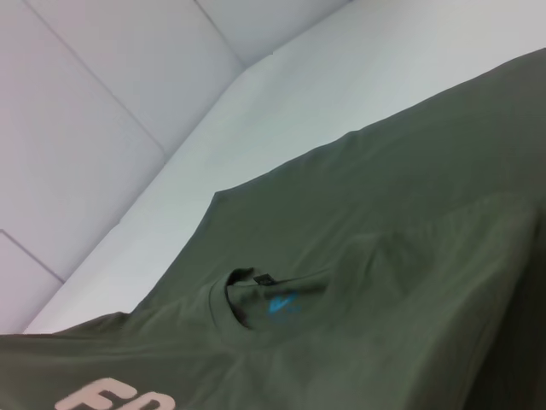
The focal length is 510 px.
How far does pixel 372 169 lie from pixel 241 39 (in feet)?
3.200

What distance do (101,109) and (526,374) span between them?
1.042 meters

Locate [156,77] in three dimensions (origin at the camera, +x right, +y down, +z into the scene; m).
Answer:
(-0.289, -0.311, 1.241)

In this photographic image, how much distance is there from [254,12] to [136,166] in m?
0.485

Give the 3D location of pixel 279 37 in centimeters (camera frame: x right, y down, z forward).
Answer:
(0.5, -42.7, 130.4)

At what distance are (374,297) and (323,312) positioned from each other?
41mm

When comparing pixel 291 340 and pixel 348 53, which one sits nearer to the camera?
pixel 291 340

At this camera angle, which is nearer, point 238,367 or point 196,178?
point 238,367

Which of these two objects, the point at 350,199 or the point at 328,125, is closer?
the point at 350,199

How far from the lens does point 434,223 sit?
37.0 centimetres

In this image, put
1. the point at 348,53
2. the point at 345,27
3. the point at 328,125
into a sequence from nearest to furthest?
1. the point at 328,125
2. the point at 348,53
3. the point at 345,27

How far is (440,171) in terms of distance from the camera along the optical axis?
0.421 m

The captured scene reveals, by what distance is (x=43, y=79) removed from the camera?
3.433 ft

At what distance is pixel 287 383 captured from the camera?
337 mm

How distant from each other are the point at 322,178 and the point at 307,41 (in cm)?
69.1

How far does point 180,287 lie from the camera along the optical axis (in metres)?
0.581

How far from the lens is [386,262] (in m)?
0.362

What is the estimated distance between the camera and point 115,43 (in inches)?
46.39

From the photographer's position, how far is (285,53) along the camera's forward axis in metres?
1.228

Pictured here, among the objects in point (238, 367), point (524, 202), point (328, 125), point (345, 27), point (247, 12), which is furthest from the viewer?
point (247, 12)

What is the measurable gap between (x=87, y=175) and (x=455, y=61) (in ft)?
2.571

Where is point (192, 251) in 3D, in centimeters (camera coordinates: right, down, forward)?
(-10.6, 5.5, 64.0)

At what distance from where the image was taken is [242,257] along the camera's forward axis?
0.537 metres
